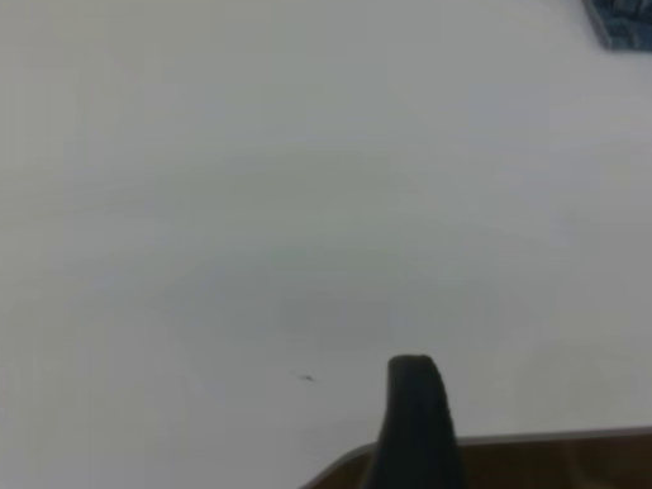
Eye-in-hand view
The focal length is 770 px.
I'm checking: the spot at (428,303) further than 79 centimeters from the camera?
No.
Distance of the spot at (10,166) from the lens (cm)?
Somewhere near 45.5 centimeters.
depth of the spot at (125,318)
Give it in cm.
Roughly 40.6 centimeters.
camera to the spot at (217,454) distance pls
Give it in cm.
Around 37.1 centimeters.
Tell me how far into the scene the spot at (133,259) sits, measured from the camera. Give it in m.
Approximately 0.424 meters.
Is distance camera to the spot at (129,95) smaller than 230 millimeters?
No.
